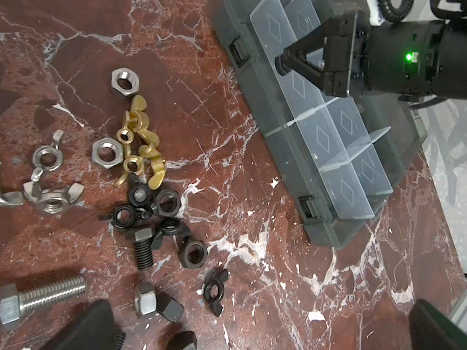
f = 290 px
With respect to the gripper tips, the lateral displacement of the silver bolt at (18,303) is 15.8 centimeters to the left.
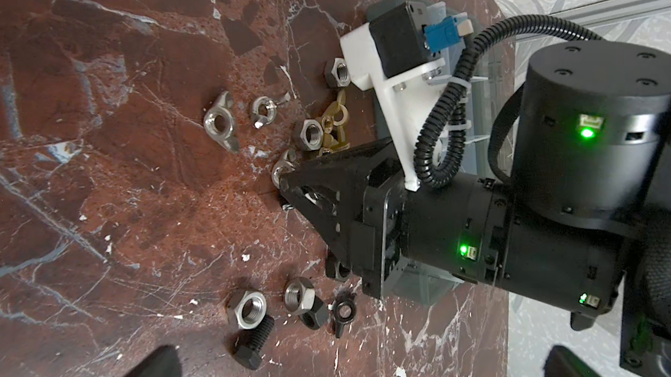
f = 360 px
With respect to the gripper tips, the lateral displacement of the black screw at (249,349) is 7.7 centimeters to the left.
